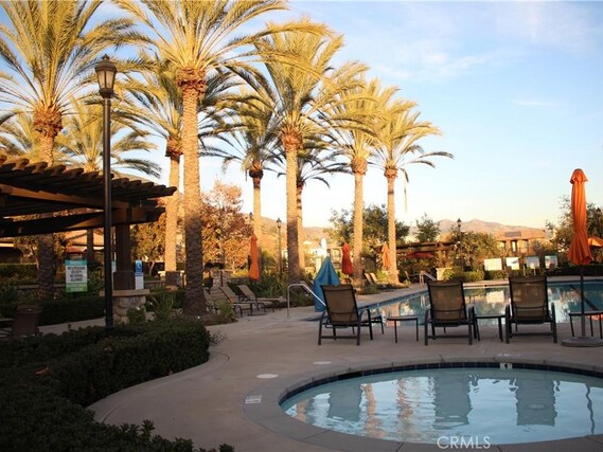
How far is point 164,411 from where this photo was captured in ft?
18.5

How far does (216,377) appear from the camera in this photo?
24.1 feet

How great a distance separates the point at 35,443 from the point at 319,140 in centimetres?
2342

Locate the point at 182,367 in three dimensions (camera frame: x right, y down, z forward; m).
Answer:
(-1.76, 2.11, 8.11)

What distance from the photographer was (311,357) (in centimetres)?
876

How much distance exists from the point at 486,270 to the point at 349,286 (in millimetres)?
26758

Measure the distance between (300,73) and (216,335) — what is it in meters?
13.3

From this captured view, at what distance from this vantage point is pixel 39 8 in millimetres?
16605

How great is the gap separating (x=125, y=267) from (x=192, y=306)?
373 centimetres

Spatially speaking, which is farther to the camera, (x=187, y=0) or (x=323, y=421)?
(x=187, y=0)

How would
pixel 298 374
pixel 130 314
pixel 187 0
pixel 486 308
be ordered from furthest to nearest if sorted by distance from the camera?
pixel 486 308, pixel 187 0, pixel 130 314, pixel 298 374

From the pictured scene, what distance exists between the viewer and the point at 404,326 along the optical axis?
1300cm

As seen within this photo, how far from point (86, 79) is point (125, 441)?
1661 cm

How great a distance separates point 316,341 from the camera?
10.7 meters

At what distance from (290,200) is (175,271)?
20.6 ft

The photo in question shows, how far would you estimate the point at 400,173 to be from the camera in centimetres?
3311

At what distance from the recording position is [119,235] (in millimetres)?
11409

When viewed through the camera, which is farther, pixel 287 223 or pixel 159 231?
pixel 159 231

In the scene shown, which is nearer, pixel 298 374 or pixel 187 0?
pixel 298 374

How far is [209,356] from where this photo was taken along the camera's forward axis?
909 cm

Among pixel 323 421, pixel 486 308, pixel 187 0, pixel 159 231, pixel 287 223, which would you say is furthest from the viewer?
pixel 159 231

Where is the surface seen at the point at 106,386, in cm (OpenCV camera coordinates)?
(-236, 195, 662)

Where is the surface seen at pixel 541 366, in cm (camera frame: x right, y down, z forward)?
(336, 198, 754)
